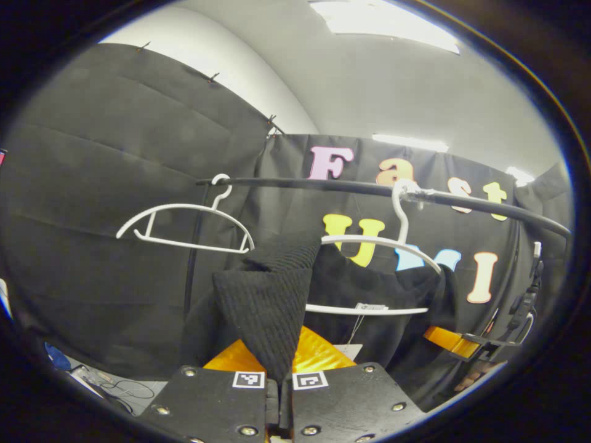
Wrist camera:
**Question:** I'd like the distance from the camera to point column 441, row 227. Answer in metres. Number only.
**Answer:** 0.811

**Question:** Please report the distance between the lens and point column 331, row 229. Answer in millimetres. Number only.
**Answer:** 1080

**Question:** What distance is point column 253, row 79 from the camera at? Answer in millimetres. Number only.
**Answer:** 1632

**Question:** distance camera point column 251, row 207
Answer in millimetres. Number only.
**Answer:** 1228

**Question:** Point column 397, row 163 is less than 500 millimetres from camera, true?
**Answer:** No.

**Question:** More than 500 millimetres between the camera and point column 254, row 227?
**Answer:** Yes.

